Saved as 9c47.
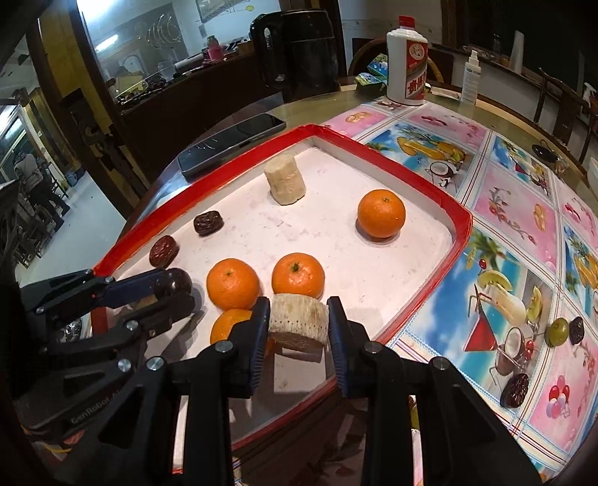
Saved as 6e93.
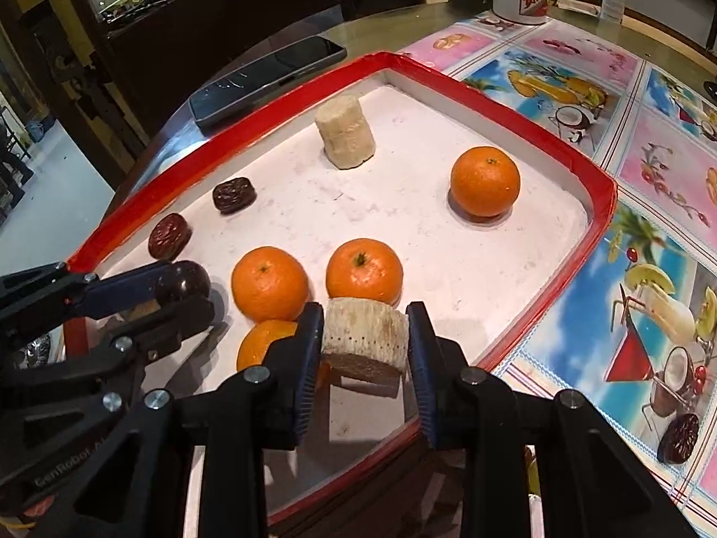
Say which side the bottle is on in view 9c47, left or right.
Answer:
right
